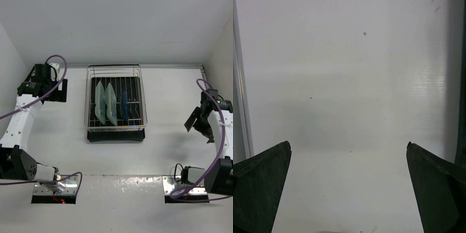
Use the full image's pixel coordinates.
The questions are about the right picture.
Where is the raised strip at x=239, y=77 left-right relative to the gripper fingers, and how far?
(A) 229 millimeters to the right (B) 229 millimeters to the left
(B)
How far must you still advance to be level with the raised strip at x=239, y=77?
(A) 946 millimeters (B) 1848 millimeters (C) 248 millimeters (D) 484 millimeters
(C)
